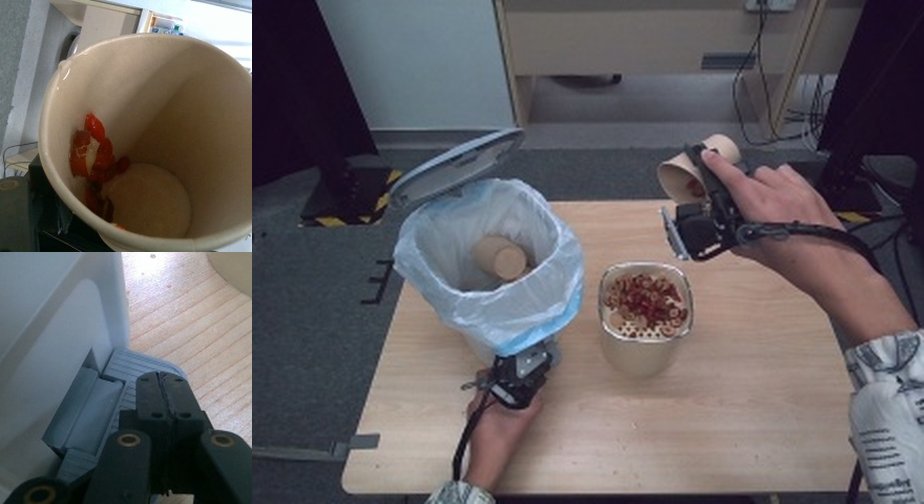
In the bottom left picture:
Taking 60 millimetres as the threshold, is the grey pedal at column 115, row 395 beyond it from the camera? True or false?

True

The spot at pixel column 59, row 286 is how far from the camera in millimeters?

69 millimetres

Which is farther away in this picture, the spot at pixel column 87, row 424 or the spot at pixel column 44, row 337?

The spot at pixel column 87, row 424

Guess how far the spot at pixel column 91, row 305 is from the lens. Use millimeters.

94 millimetres

